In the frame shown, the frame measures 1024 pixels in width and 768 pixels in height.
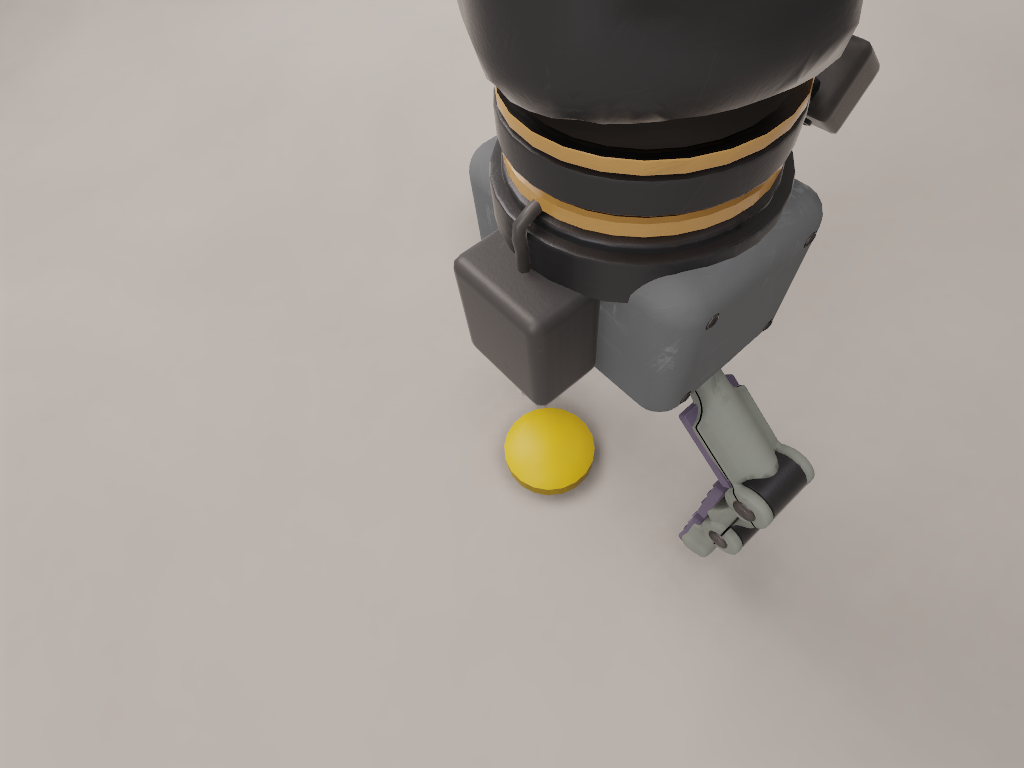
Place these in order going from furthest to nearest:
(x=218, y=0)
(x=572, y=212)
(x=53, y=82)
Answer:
(x=218, y=0) → (x=53, y=82) → (x=572, y=212)

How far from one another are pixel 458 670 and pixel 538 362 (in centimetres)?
16.1

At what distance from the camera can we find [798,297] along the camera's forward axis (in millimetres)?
316

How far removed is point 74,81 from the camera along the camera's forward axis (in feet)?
1.657

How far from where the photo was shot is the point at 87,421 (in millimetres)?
310

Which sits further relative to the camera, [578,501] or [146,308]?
[146,308]

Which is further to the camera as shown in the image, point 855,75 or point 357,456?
point 357,456

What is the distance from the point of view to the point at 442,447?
284 mm

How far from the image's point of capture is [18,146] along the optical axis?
1.500ft

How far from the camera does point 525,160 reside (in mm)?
109

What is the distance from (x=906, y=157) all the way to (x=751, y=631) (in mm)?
331

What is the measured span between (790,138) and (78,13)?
767 millimetres

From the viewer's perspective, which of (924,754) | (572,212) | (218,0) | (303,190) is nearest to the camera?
(572,212)

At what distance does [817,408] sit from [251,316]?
1.059 feet

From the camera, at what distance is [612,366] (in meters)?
0.147

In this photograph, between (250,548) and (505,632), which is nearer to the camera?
(505,632)

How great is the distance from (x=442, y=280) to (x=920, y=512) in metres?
0.273

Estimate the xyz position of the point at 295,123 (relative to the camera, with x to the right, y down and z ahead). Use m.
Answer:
(-0.172, -0.207, 0.444)

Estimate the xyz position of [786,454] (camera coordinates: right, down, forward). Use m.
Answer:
(0.084, 0.021, 0.170)

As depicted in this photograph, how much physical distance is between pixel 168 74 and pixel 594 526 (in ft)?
1.782

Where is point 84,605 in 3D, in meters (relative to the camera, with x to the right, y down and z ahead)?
(-0.197, 0.102, 0.256)

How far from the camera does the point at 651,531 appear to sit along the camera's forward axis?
0.833ft

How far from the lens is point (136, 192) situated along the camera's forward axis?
0.413 m
